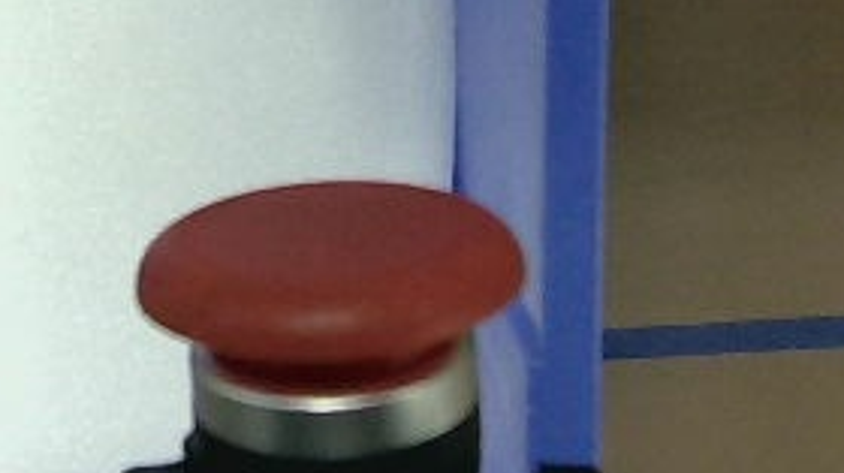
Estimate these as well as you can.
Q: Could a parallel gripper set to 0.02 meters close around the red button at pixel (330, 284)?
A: Nope.
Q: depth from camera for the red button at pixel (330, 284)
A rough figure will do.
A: About 14 centimeters.
